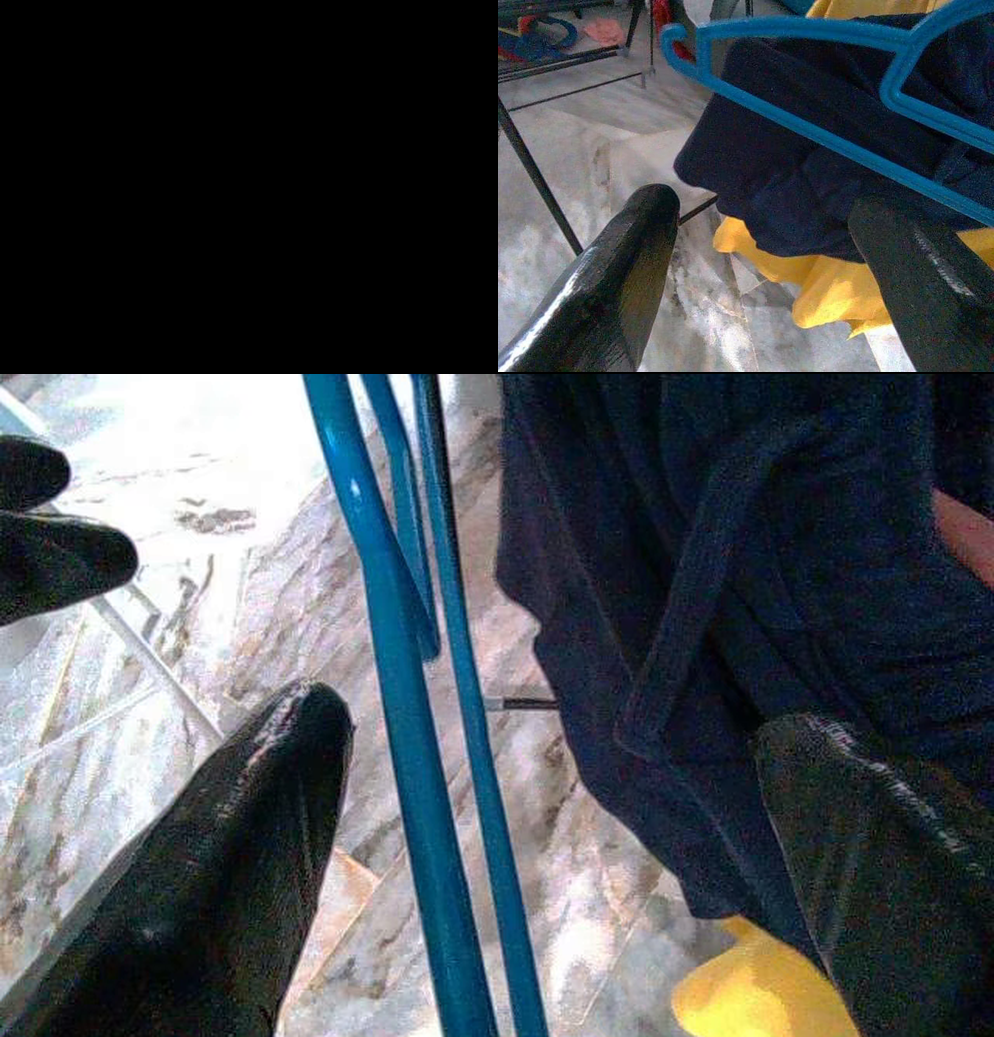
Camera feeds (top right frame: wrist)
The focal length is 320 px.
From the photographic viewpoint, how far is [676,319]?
27.50 inches

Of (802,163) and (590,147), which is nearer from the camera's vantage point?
(802,163)

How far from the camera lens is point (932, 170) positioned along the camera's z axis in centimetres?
20.0

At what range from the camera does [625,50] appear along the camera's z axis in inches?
45.04

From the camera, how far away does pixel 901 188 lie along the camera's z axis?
0.670 feet

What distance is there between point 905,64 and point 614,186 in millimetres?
844

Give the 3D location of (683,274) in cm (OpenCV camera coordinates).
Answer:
(-16.2, 21.2, 76.1)

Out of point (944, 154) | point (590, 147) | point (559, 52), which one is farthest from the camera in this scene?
point (559, 52)

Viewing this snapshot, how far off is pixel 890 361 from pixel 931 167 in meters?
0.74

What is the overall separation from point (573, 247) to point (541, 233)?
20.0cm

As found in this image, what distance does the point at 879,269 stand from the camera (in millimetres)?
86

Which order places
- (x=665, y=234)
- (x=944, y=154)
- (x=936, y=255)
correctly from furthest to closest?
(x=944, y=154) > (x=665, y=234) > (x=936, y=255)

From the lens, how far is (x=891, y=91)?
0.15 metres

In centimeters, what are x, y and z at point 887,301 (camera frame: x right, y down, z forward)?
(3.6, 3.0, 8.2)

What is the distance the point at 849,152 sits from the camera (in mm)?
179

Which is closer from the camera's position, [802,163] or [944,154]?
[944,154]

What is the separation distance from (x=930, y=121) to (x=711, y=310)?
67.8 cm

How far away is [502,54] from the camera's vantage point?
941 mm

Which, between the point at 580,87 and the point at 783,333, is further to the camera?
the point at 580,87

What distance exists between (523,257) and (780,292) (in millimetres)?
603

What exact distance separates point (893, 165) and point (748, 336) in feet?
2.12

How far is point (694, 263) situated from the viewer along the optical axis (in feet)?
2.57

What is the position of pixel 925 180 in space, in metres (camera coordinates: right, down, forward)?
(0.096, -0.003, 0.173)
